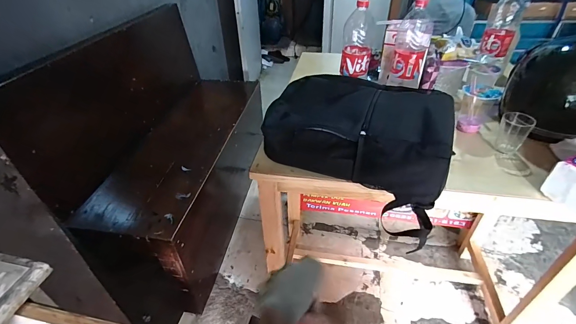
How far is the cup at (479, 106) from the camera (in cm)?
84.0
